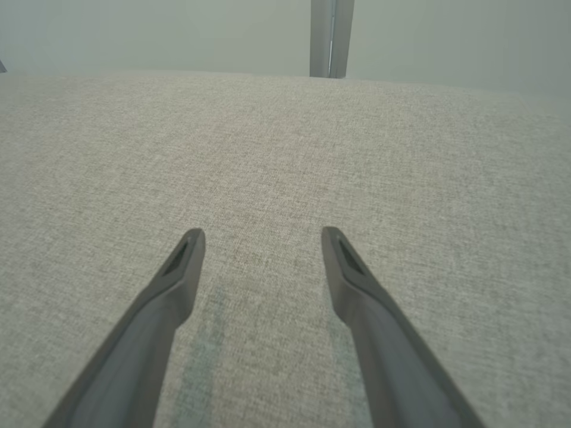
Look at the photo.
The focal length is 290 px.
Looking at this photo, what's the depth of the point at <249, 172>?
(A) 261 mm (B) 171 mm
(B)
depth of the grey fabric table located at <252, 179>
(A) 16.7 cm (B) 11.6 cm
(A)
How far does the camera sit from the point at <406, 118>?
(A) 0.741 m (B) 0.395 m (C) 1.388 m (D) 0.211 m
(D)
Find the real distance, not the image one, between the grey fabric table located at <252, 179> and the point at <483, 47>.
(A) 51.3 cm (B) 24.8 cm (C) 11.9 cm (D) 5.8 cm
(A)
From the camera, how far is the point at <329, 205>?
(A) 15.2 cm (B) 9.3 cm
(A)
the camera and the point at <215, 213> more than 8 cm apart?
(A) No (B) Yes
(B)
